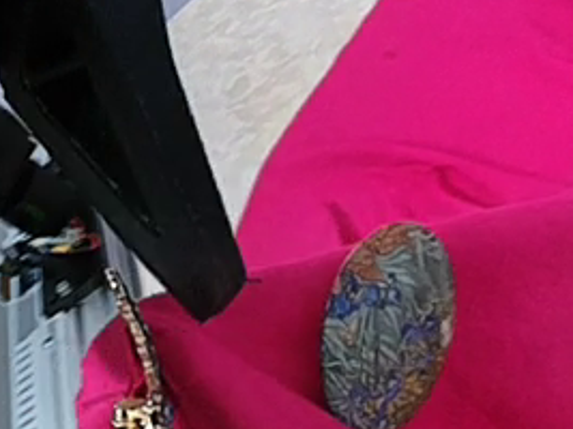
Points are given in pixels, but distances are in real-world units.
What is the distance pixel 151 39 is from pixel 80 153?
3.3 cm

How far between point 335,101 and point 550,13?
0.16 meters

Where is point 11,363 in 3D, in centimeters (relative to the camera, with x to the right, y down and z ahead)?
(-22.7, 13.0, 57.9)

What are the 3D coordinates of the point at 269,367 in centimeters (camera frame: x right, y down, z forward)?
(-0.2, 2.6, 12.4)

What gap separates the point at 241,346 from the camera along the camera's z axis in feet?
0.40

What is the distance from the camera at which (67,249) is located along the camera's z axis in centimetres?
58.3

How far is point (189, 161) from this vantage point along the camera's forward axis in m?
0.10

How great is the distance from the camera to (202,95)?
24.23 inches

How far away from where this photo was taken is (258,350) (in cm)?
12.4

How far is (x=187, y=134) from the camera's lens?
0.345ft

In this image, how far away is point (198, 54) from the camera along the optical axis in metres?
0.65

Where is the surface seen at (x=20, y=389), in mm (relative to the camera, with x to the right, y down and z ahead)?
(-210, 146, 556)

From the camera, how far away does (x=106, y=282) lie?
0.56m

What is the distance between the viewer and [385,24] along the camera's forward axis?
0.51 m

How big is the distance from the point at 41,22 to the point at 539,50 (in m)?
0.36

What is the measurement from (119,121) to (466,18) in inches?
15.67
